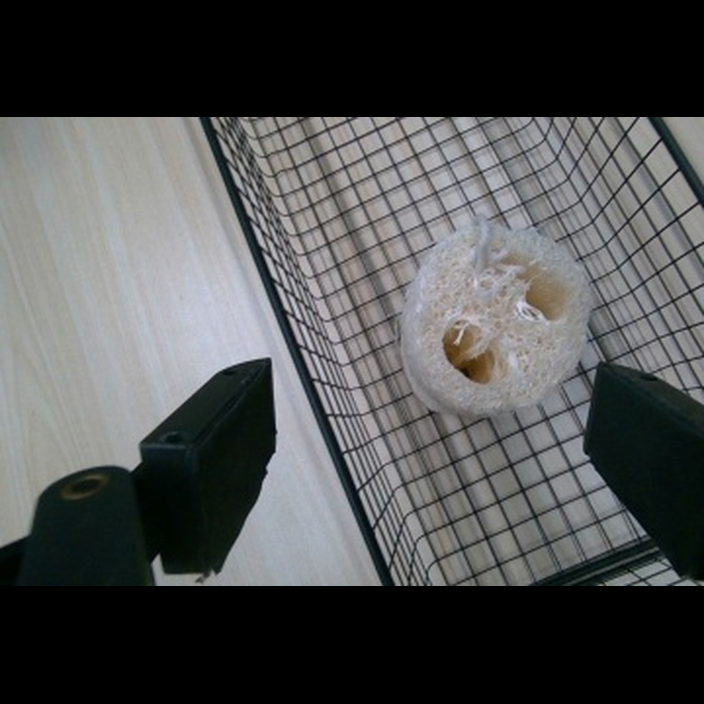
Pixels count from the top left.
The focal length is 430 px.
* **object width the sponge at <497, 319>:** 6.1 cm
